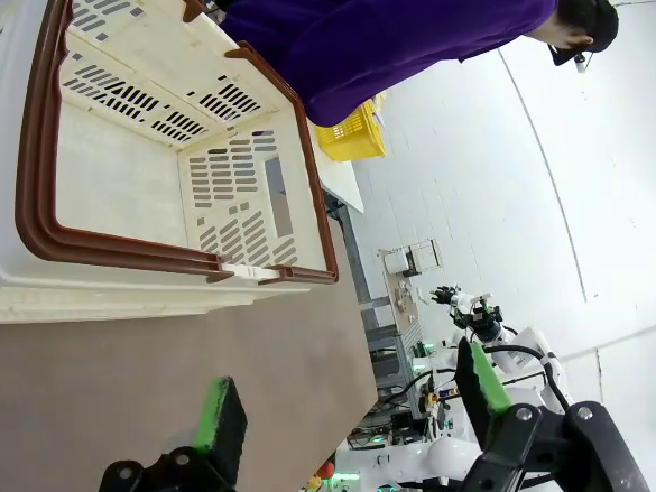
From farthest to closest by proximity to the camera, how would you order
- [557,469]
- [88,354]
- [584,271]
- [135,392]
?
[584,271], [135,392], [88,354], [557,469]

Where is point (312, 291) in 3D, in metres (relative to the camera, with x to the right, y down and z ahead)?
(-0.037, 0.108, 0.948)

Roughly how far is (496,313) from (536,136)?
346.7 cm

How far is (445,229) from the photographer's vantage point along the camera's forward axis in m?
4.29

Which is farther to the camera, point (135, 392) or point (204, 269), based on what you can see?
point (135, 392)

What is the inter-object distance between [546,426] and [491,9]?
29.43 inches

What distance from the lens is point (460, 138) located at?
4.17 metres

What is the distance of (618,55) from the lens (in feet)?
11.05

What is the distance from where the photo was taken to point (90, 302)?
0.875 ft

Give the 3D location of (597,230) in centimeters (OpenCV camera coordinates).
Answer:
(280.3, -20.2, 359.4)

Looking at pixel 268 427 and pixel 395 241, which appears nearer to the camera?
pixel 268 427

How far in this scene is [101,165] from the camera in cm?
41.8

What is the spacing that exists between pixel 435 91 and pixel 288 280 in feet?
14.67

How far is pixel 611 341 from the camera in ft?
11.47

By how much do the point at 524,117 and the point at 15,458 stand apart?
462.2cm

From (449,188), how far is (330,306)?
3.55 meters

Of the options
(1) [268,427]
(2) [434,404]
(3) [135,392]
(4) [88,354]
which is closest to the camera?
(4) [88,354]

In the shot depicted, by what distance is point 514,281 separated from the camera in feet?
13.08

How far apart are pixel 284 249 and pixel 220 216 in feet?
0.37

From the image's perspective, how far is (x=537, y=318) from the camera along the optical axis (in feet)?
12.72

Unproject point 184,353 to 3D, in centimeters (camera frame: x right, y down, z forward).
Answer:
(-18.2, 13.4, 47.9)

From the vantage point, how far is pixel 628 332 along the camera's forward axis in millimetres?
3416

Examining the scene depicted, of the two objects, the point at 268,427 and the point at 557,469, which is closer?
the point at 557,469
